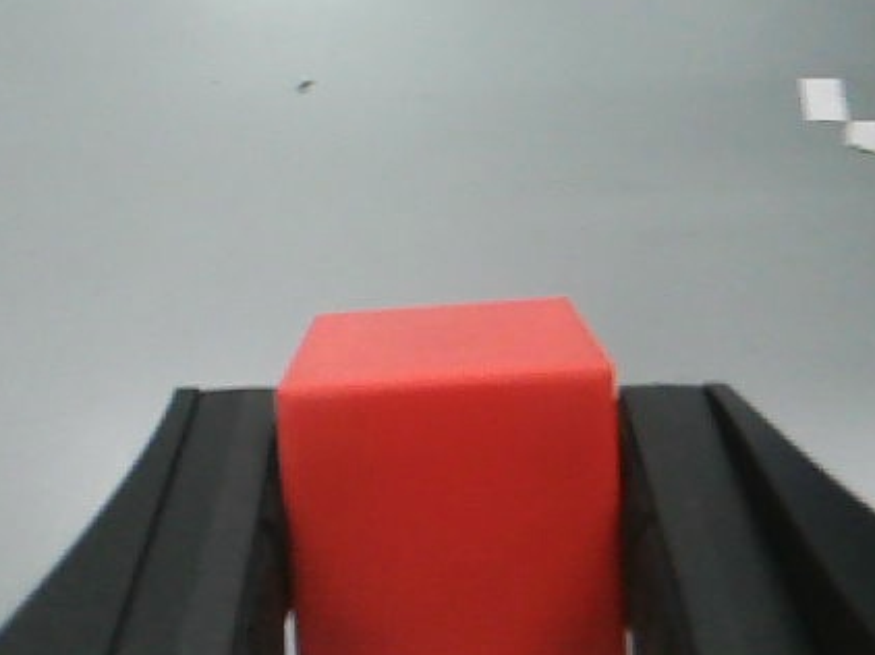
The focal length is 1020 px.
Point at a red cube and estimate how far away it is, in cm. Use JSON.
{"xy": [450, 432], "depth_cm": 9.4}
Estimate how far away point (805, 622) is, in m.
0.075
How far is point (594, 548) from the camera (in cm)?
9.7
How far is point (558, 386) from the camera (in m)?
0.094
